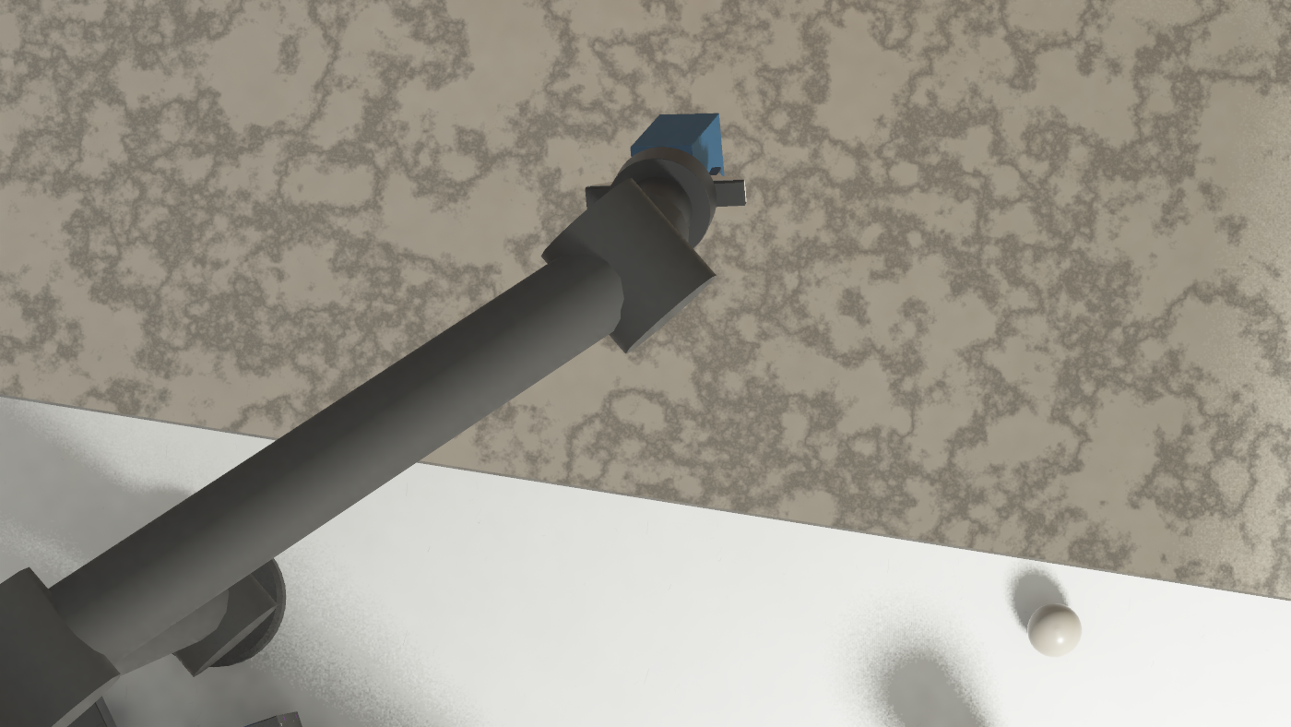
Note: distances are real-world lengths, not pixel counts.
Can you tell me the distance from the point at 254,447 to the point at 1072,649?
62.0 cm

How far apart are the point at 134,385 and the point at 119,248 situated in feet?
0.420

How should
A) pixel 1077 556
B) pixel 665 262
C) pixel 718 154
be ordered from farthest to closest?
pixel 1077 556 > pixel 718 154 > pixel 665 262

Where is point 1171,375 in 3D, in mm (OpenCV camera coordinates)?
(488, 11, 3720)

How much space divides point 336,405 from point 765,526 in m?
0.561

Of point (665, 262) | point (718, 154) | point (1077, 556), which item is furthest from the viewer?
point (1077, 556)

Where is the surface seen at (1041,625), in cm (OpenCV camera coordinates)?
(28.8, 19.1, 291.8)

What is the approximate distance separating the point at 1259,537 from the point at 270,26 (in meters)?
1.034

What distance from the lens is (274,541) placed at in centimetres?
243.7

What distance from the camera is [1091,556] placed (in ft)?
12.165

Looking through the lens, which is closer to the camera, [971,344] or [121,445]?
[121,445]

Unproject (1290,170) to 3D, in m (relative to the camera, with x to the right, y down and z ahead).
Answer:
(0.600, -0.180, 3.733)

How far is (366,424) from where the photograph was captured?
2468 mm

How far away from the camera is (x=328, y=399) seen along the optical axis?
3.719m

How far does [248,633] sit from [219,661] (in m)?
0.080

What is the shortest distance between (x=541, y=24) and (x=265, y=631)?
3.233ft

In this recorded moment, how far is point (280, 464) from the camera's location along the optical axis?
2445mm

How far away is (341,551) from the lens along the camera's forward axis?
2.959 metres

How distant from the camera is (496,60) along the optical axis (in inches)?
147.27

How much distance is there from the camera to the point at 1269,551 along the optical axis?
3.708 m

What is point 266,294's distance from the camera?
3.726 metres

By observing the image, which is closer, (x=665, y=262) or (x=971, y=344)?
(x=665, y=262)
